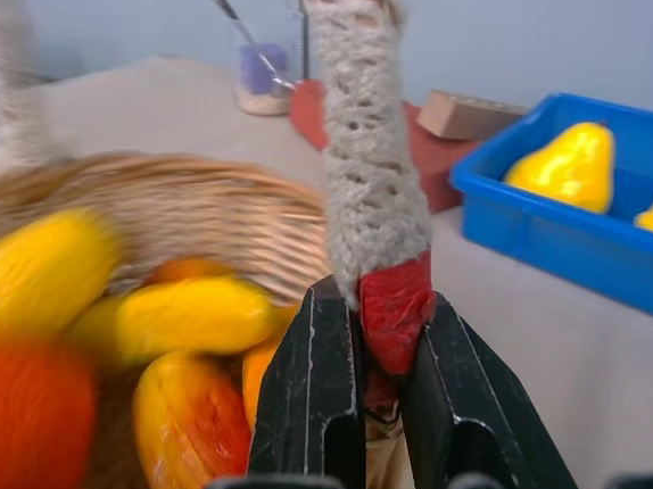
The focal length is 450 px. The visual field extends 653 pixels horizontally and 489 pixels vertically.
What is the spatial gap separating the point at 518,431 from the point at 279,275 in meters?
0.188

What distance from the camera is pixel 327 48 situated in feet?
0.237

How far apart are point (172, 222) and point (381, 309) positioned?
0.186 meters

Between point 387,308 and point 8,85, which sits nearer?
point 387,308

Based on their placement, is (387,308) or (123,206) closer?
(387,308)

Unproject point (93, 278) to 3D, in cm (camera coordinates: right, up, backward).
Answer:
(-9.3, -1.3, -18.1)

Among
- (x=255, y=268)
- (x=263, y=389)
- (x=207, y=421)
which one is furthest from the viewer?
(x=255, y=268)

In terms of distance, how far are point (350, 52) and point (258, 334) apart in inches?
4.92

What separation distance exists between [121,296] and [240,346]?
5.8 centimetres

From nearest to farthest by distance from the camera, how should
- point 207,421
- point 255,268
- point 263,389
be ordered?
1. point 263,389
2. point 207,421
3. point 255,268

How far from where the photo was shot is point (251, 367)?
177 mm

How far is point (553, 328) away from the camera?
0.267m

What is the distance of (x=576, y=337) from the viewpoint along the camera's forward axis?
0.858 feet

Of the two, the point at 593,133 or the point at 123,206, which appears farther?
the point at 593,133

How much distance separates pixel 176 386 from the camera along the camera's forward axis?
0.570ft

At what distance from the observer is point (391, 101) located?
0.230 feet

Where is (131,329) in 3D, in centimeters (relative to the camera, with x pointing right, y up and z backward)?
(-7.9, -3.5, -18.4)

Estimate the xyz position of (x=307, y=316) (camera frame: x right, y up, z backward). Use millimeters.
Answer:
(-3, -12, -73)

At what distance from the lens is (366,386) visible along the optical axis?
3.00 inches

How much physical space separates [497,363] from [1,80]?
0.207 meters

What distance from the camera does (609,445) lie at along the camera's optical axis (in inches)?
8.28

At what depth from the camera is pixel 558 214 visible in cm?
27.1

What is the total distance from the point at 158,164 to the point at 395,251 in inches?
6.71
